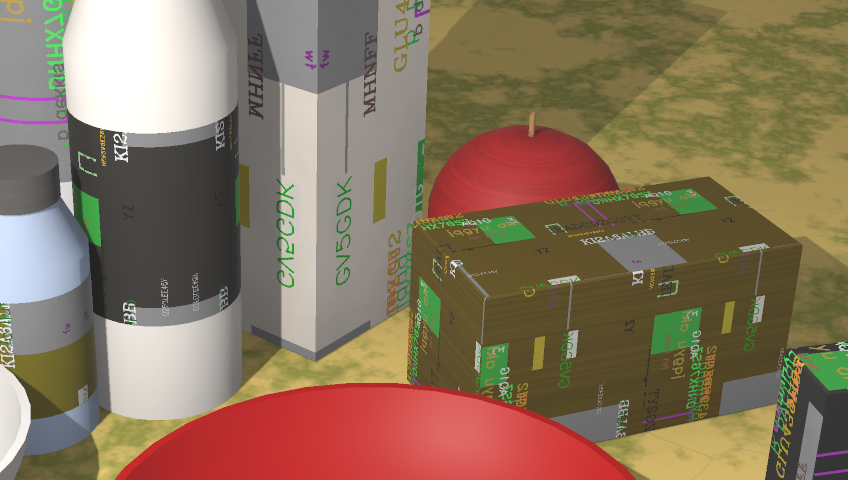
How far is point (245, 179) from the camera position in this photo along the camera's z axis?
615 mm

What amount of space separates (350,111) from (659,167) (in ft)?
0.865

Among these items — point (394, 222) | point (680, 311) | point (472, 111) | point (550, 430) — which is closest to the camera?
point (550, 430)

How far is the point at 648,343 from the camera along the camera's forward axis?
0.571 meters

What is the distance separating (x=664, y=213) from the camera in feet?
1.966

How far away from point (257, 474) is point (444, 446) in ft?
0.210

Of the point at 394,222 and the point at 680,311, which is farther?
the point at 394,222

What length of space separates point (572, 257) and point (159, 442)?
0.525ft

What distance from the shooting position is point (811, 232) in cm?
75.0

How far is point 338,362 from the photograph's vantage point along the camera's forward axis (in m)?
0.628

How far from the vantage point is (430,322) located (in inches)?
23.01

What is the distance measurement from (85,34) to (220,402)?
0.151 metres

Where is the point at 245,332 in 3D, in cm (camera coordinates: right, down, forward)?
(-7.3, 3.8, 64.6)

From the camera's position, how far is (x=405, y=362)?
630 millimetres

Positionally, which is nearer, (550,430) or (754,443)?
(550,430)

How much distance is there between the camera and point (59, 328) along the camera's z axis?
546mm

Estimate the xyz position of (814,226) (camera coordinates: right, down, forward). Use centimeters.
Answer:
(18.7, -0.6, 75.7)
